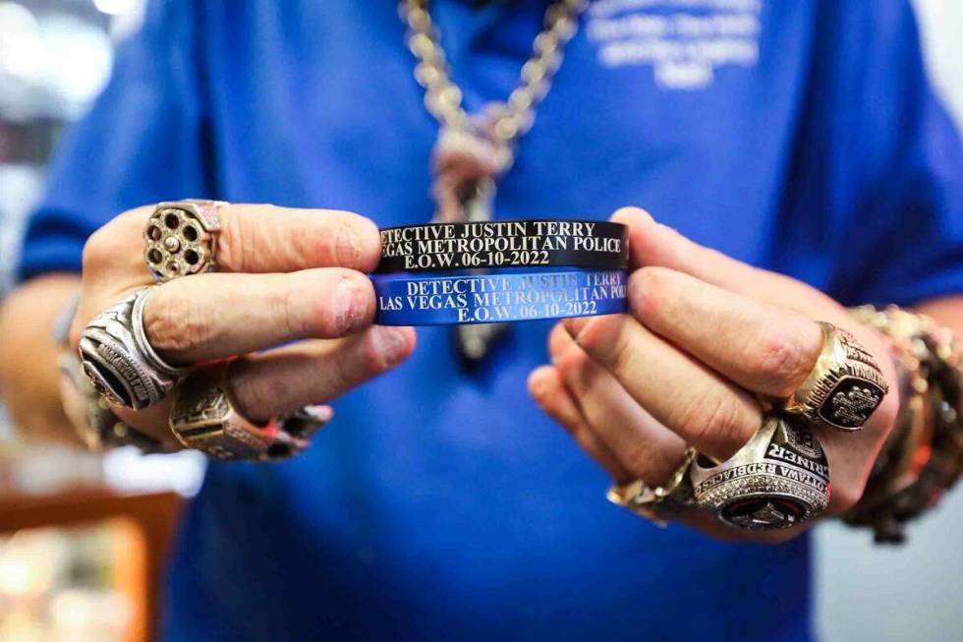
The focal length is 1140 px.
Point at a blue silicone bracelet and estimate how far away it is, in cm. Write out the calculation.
Location: (497, 297)
Opposite edges: (377, 301), (623, 291)
Size in the image = √((623 - 377)² + (301 - 291)²) = 246 px
Actual size ≈ 6.1 cm
Distance from the camera = focal length · actual size / size in the image = 1140 · 6.1 / 246 = 28.3 cm
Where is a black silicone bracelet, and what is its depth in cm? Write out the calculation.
Location: (503, 245)
Opposite edges: (381, 249), (627, 243)
Size in the image = √((627 - 381)² + (249 - 243)²) = 246 px
Actual size ≈ 6.1 cm
Distance from the camera = focal length · actual size / size in the image = 1140 · 6.1 / 246 = 28.3 cm
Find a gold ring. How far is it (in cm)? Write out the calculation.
Location: (840, 383)
Opposite edges: (825, 424), (855, 337)
Size in the image = √((855 - 825)² + (424 - 337)²) = 92 px
Actual size ≈ 2.2 cm
Distance from the camera = focal length · actual size / size in the image = 1140 · 2.2 / 92 = 27.3 cm
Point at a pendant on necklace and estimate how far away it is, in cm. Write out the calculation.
Location: (469, 204)
Opposite edges: (463, 130), (477, 364)
Size in the image = √((477 - 463)² + (364 - 130)²) = 234 px
Actual size ≈ 7.8 cm
Distance from the camera = focal length · actual size / size in the image = 1140 · 7.8 / 234 = 38.0 cm
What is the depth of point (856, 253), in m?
0.439
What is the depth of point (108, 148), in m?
0.423
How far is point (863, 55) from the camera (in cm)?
42.5
